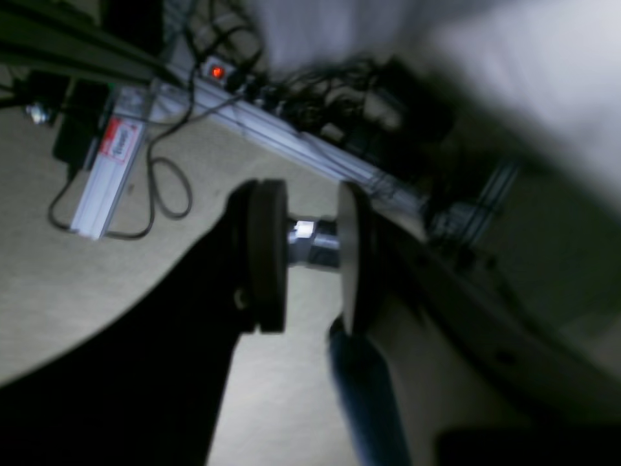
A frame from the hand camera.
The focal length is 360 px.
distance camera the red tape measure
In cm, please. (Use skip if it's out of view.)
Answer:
skip
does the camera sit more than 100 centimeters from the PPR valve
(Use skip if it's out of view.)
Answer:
skip
Point to the red light, then give the depth in cm. (Use skip if it's out of view.)
Answer:
(217, 72), 66.8 centimeters
Give the depth of the spot at pixel (257, 356) relative to the camera. In cm, please.
Answer:
Approx. 99.1 centimeters.
